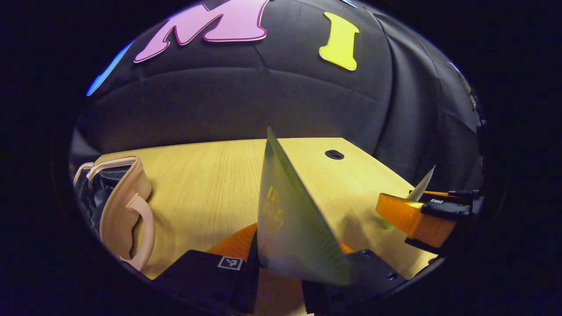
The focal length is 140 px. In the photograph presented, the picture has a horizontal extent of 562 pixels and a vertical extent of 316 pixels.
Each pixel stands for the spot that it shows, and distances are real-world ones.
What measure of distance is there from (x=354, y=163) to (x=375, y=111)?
0.330 meters

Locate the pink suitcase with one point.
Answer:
[124, 206]

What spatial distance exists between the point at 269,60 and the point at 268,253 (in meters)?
0.398

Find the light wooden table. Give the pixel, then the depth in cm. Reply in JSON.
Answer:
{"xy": [210, 184], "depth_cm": 23.1}

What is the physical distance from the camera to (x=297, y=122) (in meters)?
0.410

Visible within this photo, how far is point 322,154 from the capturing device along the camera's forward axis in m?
0.366

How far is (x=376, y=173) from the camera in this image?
0.977 ft

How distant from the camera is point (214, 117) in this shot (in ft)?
1.083

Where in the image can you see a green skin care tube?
(286, 219)

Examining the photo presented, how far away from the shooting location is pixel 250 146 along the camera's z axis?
377mm

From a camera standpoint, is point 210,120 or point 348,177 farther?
point 210,120

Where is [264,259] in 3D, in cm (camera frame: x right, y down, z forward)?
(-1.2, 8.2, 7.8)

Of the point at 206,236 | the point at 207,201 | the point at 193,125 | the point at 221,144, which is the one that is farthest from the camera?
the point at 221,144

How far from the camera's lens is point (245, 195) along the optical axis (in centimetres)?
21.8

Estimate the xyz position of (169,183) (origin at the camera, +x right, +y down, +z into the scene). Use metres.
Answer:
(-0.218, 0.050, 0.212)

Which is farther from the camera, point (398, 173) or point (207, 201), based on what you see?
point (398, 173)

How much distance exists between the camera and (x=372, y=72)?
13.12 inches

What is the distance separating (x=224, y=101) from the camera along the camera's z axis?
0.307 metres

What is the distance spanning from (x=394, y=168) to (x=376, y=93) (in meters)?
0.379

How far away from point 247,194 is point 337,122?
399 millimetres
